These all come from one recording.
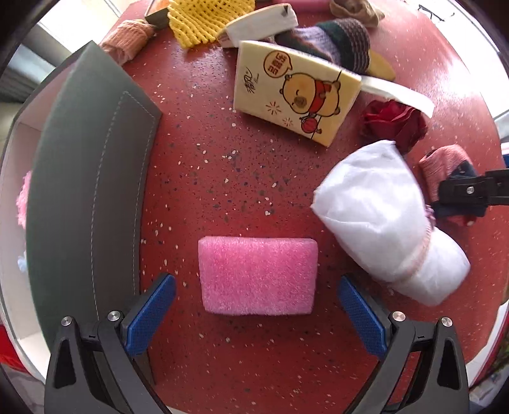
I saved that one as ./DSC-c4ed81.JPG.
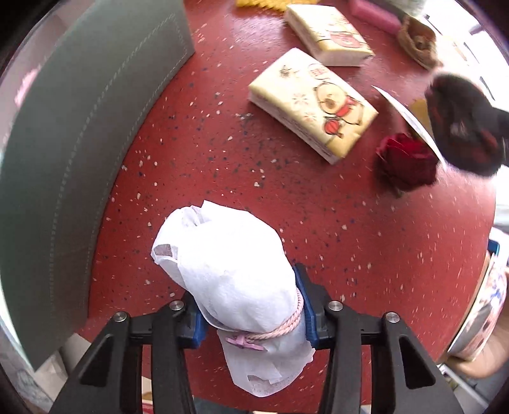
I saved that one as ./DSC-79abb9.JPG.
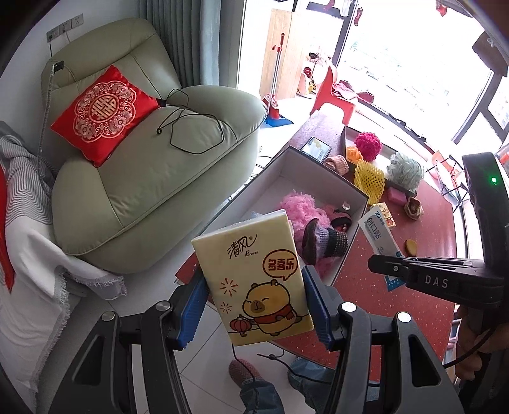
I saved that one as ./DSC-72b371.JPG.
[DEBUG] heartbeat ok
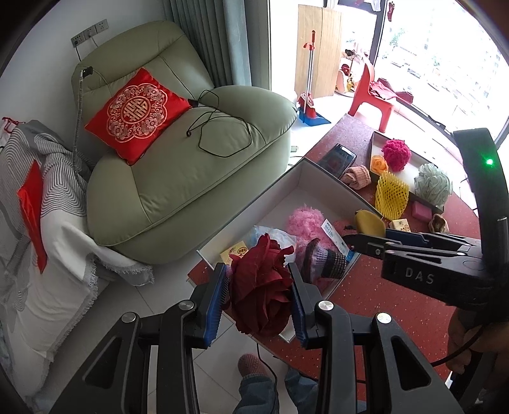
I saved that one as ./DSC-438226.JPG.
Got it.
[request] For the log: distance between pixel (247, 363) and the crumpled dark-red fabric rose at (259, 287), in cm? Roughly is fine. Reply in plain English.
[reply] The 3D distance between pixel (247, 363) and the crumpled dark-red fabric rose at (259, 287) comes to 82 cm.
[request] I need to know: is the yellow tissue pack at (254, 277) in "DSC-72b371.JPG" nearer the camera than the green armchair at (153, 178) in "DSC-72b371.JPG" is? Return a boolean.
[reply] True
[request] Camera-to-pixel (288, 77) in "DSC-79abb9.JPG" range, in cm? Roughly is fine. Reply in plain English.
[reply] The camera depth at pixel (288, 77) in "DSC-79abb9.JPG" is 11 cm.
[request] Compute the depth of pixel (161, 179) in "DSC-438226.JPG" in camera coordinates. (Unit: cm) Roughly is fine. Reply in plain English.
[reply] Pixel (161, 179) in "DSC-438226.JPG" has a depth from the camera of 63 cm.
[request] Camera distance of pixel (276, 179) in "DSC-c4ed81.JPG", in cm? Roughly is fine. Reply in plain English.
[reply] From the lens, pixel (276, 179) in "DSC-c4ed81.JPG" is about 14 cm away.
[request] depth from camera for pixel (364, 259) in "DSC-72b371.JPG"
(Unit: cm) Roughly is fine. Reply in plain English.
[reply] Seen from the camera, pixel (364, 259) in "DSC-72b371.JPG" lies at a depth of 39 cm.
